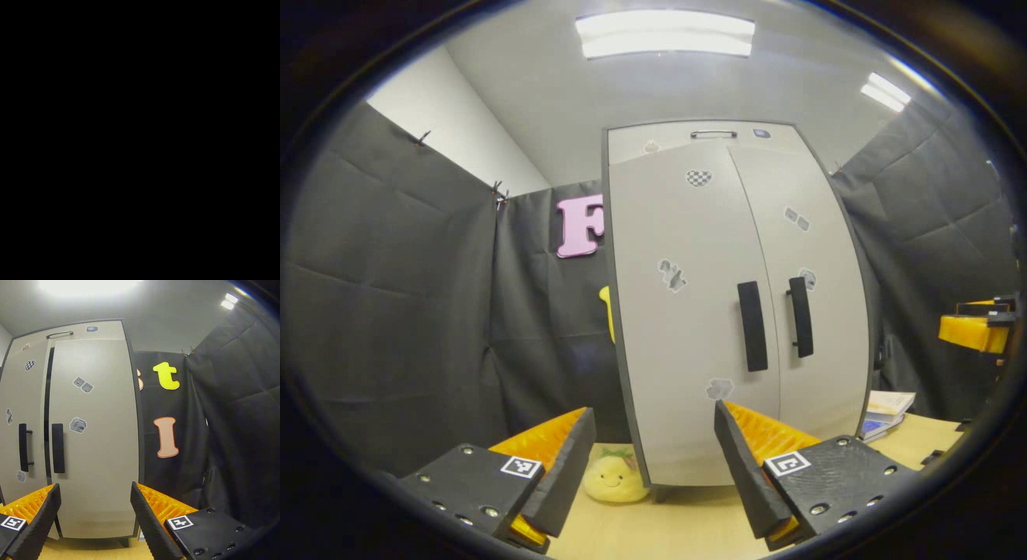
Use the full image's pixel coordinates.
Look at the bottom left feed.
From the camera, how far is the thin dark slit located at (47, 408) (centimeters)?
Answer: 36.6 cm.
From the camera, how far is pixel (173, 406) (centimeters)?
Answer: 108.6 cm.
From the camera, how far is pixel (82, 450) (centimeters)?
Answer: 37.3 cm.
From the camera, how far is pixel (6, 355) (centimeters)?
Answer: 36.4 cm.
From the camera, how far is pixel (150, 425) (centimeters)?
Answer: 103.3 cm.
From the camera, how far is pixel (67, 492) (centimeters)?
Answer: 34.2 cm.
